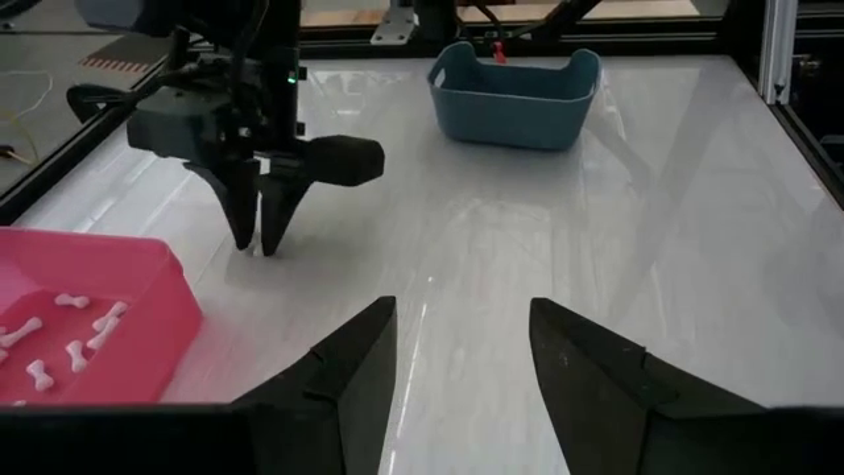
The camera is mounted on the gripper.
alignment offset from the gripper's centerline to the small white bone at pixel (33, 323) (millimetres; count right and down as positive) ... -296, 106
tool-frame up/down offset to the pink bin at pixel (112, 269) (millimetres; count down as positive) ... 65
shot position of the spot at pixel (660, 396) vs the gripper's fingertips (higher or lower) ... lower
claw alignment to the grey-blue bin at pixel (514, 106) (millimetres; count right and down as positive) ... 66, -39
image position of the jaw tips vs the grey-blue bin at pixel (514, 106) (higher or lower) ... lower
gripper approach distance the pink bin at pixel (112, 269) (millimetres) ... 176
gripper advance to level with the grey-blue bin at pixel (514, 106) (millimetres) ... 292
